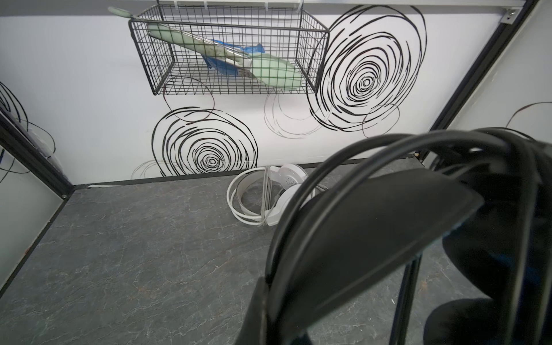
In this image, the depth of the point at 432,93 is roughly 58.1 cm.
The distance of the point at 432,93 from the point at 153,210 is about 86.6 cm.
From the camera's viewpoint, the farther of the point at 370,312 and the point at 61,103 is the point at 61,103.
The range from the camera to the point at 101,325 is 34.9 cm.
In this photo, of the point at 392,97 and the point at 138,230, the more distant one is the point at 392,97.
